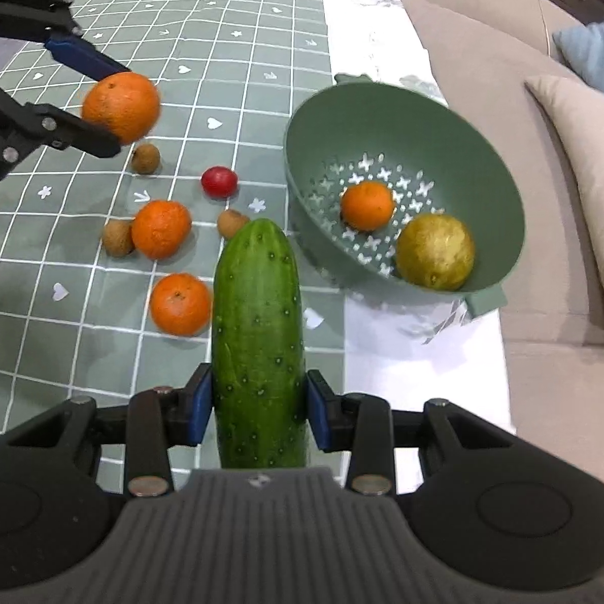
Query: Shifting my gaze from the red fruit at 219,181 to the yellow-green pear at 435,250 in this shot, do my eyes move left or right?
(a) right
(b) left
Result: (a)
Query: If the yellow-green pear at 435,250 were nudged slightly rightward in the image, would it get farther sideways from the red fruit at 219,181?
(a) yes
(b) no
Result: (a)
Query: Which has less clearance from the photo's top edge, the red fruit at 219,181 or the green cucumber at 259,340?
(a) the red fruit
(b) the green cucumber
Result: (a)
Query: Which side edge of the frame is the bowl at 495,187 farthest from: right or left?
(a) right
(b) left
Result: (b)
